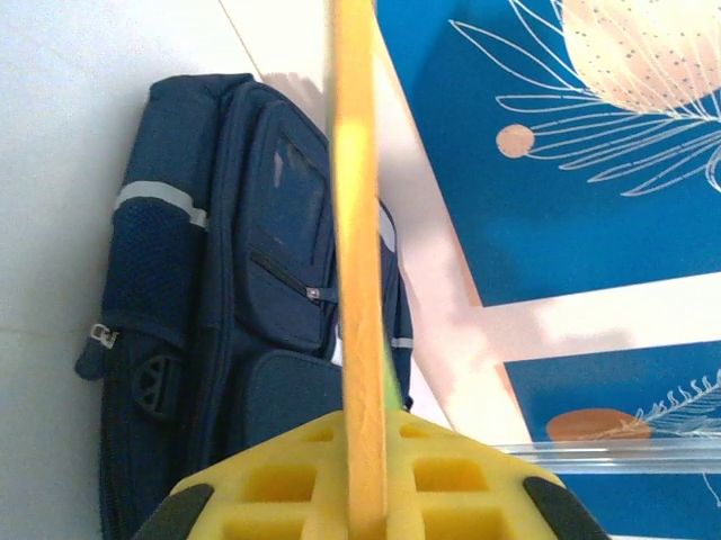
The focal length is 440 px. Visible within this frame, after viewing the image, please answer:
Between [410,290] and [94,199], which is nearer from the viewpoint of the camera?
[94,199]

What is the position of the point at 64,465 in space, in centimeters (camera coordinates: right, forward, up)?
(-14.2, 21.0, -9.4)

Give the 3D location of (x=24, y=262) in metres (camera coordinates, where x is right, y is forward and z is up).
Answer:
(-0.163, 0.212, 0.003)

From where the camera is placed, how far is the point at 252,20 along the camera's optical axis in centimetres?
40.5

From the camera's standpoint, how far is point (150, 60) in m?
0.308

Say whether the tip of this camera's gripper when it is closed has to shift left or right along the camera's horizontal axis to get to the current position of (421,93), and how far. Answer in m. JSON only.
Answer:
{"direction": "right", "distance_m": 0.057}

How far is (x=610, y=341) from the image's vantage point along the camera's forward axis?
23.84 inches

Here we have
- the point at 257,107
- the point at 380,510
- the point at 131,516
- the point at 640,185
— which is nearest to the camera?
the point at 380,510

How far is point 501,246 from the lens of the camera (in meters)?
0.531

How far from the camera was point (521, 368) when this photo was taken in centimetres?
67.9

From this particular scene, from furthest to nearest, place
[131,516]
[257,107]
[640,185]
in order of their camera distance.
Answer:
[640,185] > [257,107] > [131,516]

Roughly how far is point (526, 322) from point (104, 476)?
1.766 feet

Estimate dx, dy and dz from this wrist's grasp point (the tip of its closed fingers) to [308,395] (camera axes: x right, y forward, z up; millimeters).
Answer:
(-37, 207, -51)

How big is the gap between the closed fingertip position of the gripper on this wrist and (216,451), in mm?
162

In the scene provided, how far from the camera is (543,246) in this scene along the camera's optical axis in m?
0.520

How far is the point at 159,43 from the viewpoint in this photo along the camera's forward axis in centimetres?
31.9

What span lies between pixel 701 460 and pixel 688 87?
0.640 metres

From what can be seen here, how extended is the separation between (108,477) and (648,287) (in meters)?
0.577

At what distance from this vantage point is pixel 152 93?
278 mm

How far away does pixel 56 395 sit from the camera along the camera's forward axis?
8.39 inches

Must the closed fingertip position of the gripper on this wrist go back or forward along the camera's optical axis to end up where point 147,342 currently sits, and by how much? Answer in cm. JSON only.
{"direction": "forward", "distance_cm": 12.2}

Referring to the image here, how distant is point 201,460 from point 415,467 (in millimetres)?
178

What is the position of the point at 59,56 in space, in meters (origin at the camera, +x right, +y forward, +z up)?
(-0.170, 0.246, 0.120)

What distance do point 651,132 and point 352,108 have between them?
46.0 centimetres

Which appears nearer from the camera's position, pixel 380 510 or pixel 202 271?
pixel 380 510

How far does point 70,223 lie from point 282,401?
0.155 metres
